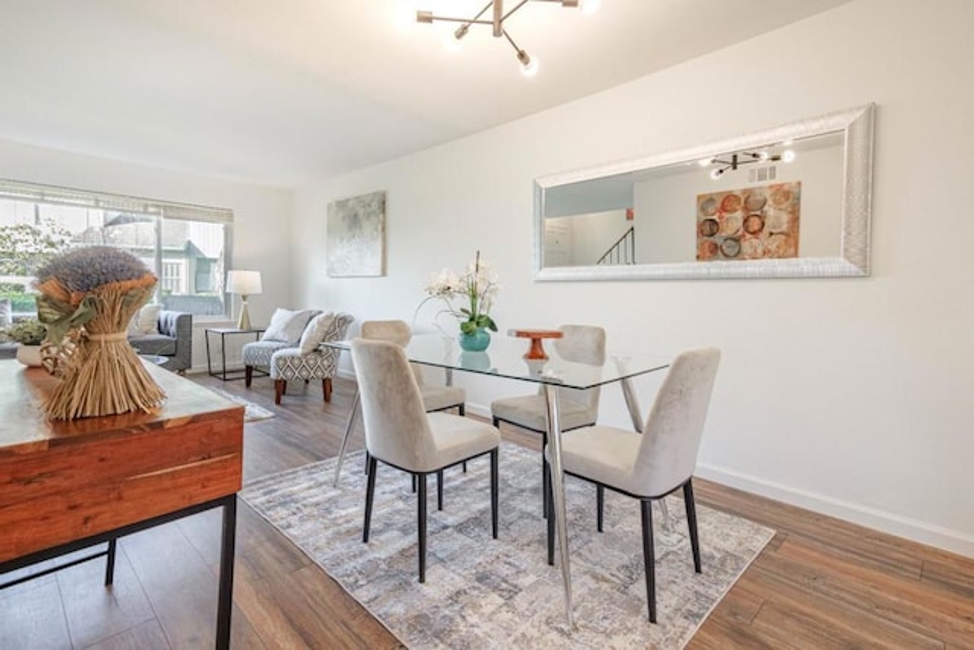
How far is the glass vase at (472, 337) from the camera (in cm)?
242.6
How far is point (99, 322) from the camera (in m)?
1.001
